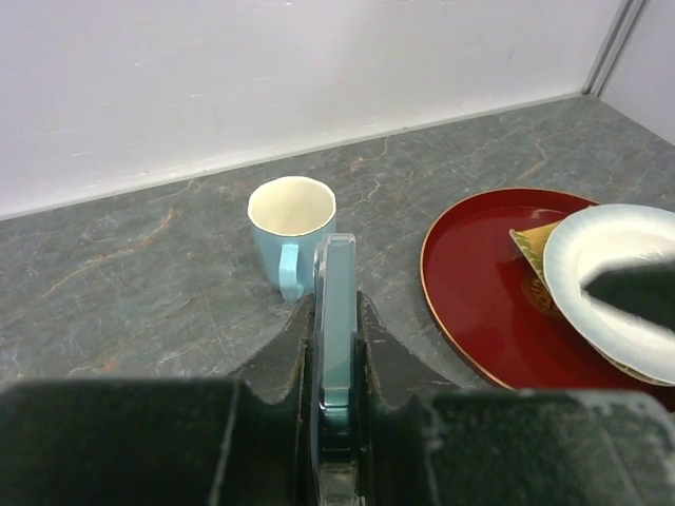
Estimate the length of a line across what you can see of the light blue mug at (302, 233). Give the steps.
True span ~ 7.7 cm
Endpoints: (258, 249), (334, 223)
Span in the image = sqrt((334 - 258)**2 + (249 - 223)**2) = 80 px
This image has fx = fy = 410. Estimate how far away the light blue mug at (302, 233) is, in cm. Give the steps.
Distance from the camera = focal length * true span / span in the image = 410 * 7.7 / 80 = 39.5 cm
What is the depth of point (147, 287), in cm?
45.9
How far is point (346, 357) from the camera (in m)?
0.10
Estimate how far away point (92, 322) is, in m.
0.43
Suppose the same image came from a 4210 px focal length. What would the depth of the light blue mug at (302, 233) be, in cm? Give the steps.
Distance from the camera = focal length * true span / span in the image = 4210 * 7.7 / 80 = 405.2 cm
